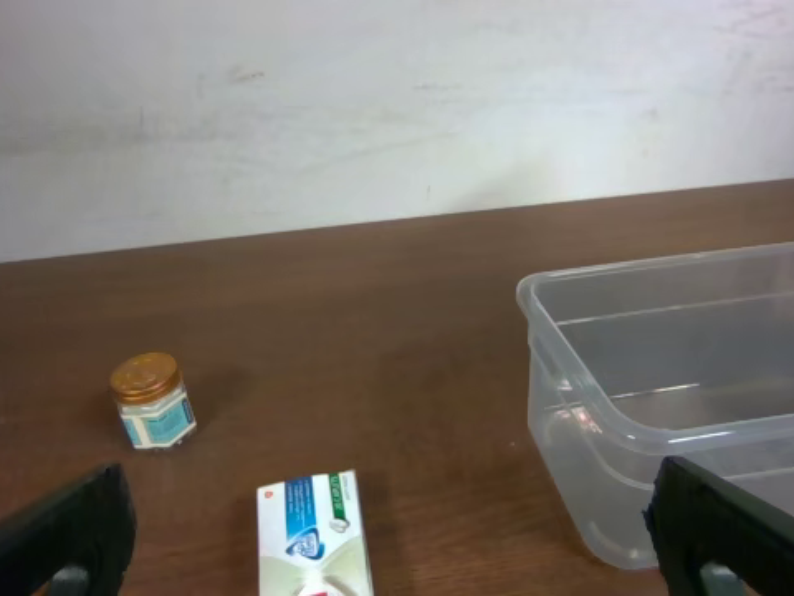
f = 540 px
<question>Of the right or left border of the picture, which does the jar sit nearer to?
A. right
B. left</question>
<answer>B</answer>
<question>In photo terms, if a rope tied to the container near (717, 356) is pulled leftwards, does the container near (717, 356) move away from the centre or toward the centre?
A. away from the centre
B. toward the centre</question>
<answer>B</answer>
